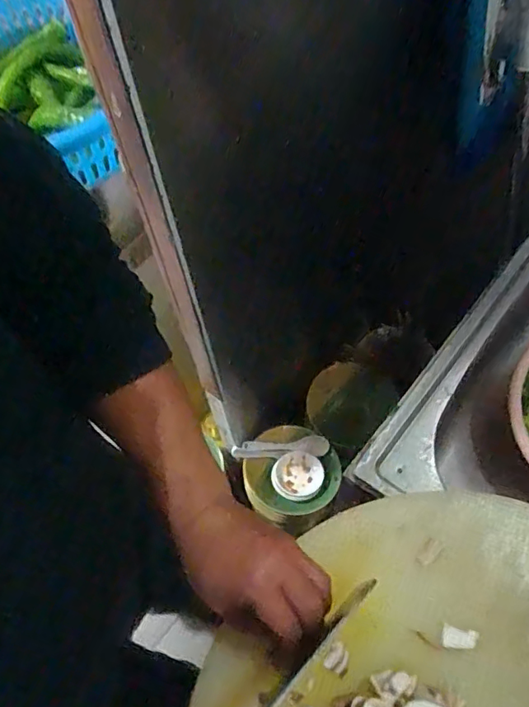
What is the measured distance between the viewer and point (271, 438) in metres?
1.048

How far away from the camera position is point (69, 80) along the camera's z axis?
0.672m

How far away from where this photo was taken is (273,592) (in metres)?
0.372

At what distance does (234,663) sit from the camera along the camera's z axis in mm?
408

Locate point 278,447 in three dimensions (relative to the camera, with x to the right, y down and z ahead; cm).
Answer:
(2.8, 19.3, 104.0)

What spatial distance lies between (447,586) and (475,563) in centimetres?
3.3

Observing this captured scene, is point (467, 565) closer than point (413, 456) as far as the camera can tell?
Yes

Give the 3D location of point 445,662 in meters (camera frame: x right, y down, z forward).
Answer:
(0.159, 0.270, 0.422)

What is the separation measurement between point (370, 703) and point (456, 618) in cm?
11.3

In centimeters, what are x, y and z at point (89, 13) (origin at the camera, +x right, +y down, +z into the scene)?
(-10.8, -20.5, 38.2)

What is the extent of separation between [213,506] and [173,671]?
124 mm

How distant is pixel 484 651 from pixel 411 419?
279 millimetres

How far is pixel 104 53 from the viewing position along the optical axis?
0.400m

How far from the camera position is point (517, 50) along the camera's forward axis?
74.3 centimetres

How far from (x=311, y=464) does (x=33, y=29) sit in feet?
2.483

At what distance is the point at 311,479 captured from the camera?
1.015m

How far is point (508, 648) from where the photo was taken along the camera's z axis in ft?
1.365

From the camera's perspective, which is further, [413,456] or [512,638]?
[413,456]

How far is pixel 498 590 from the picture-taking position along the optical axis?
0.437 meters
